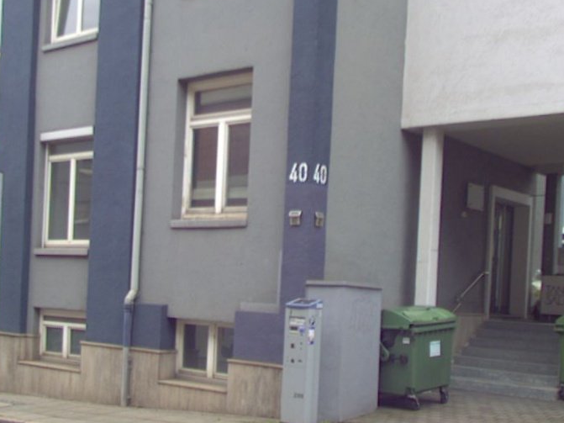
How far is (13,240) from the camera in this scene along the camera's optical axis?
15889 mm

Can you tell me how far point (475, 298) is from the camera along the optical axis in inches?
657

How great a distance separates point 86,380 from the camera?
1425 centimetres

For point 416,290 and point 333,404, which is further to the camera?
point 416,290

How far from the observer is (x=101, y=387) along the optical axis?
14086mm

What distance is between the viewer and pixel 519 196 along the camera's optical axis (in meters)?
18.3

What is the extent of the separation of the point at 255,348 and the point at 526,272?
8620 mm

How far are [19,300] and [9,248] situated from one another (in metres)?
1.02

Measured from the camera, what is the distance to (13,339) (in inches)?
615

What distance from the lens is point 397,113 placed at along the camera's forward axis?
14.2 m

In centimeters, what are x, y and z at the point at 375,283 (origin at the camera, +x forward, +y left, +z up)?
(1360, -149, -114)

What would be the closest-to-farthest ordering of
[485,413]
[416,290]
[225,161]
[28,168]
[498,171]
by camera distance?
[485,413]
[225,161]
[416,290]
[28,168]
[498,171]

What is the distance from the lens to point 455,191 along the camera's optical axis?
16.0m

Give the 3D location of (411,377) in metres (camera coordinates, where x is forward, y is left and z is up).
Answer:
(12.03, -1.84, -2.31)

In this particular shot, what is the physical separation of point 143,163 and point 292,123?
125 inches

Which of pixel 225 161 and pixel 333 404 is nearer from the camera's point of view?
pixel 333 404

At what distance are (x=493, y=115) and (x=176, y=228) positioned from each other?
5208mm

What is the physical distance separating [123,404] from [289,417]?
12.5 ft

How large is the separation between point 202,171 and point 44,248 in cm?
339

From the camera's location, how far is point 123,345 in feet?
45.0

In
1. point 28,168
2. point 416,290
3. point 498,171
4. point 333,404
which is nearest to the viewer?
point 333,404

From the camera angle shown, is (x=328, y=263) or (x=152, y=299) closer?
(x=328, y=263)

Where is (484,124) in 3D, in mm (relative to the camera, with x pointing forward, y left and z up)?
(13865, -3190, 1304)
